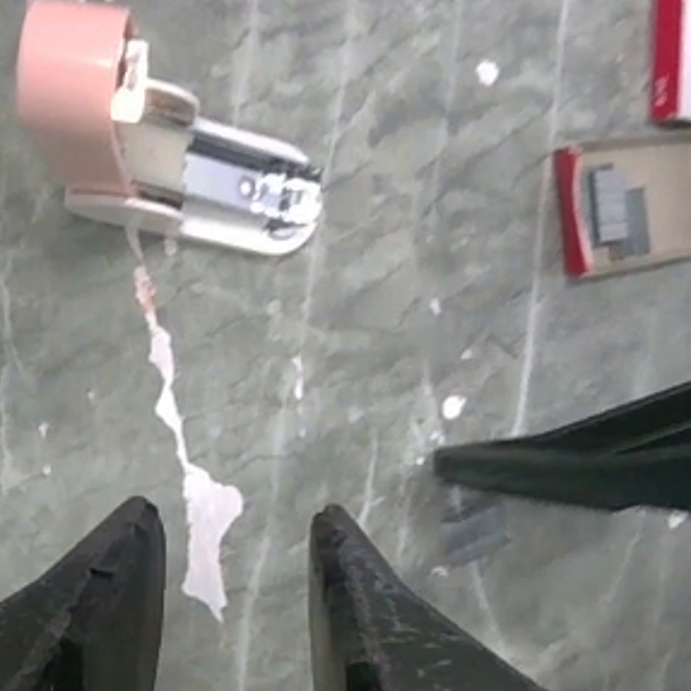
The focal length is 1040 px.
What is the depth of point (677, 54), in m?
0.319
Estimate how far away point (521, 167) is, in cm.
30.2
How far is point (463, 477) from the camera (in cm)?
24.0
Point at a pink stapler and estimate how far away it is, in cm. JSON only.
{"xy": [176, 176], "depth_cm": 22.5}
